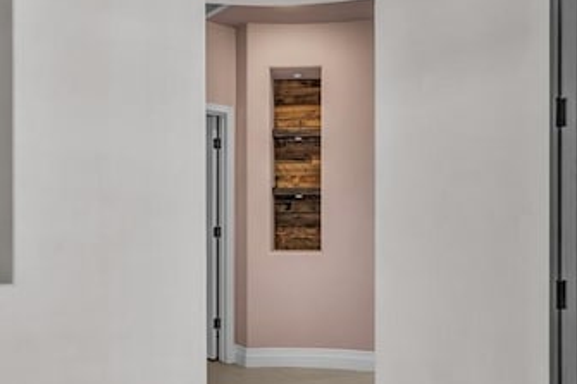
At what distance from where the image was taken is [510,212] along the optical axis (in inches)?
89.0

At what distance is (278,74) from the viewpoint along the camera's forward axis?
4799 millimetres

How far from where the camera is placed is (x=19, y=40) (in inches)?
98.7

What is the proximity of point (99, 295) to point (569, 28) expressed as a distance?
7.41 feet

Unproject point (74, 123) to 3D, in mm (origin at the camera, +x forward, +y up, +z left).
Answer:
(2648, 310, 973)

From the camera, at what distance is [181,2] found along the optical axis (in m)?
2.94

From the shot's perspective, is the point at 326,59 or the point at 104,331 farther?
the point at 326,59

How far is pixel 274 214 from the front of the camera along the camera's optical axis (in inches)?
187

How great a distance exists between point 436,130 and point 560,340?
1040 millimetres

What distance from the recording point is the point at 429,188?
102 inches

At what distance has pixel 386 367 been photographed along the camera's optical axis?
9.00 ft

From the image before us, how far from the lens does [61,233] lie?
8.49 feet

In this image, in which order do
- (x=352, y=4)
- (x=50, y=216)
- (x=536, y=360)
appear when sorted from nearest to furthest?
(x=536, y=360) → (x=50, y=216) → (x=352, y=4)

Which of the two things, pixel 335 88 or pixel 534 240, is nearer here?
pixel 534 240

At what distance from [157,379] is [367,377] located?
1.98 meters

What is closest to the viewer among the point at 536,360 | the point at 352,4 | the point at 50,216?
the point at 536,360

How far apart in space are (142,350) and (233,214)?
83.6 inches

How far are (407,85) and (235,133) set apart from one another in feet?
7.66

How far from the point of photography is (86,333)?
2.64 metres

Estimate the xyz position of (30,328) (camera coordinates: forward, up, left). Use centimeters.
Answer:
(247, -59, 112)

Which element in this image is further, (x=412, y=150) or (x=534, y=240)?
(x=412, y=150)

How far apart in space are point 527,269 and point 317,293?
261 centimetres

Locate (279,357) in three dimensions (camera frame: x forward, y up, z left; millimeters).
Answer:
(4607, -1362, 68)
